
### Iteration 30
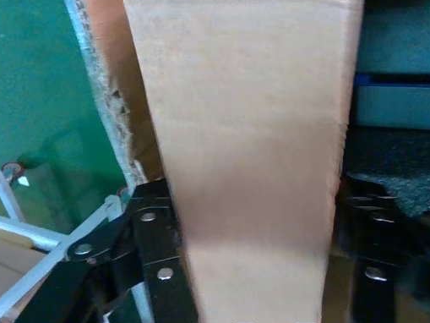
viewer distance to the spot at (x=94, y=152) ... 1.66m
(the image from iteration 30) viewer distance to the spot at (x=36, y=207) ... 2.15m

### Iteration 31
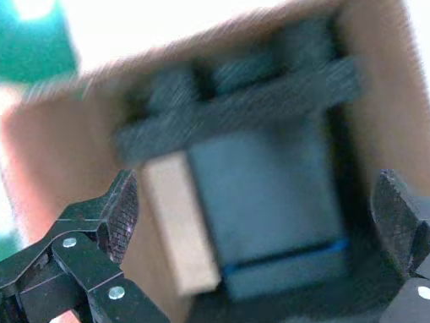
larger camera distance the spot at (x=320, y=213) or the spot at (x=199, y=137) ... The spot at (x=320, y=213)
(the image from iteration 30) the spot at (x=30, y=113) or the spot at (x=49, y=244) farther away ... The spot at (x=30, y=113)
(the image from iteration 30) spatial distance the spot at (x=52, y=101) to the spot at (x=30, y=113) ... 0.18m
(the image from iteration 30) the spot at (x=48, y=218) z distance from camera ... 2.17m
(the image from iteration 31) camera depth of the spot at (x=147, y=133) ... 0.38m
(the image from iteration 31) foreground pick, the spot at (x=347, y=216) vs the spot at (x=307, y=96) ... The spot at (x=307, y=96)
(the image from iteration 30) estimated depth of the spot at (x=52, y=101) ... 1.58m
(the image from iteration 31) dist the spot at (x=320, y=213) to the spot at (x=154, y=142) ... 0.24m
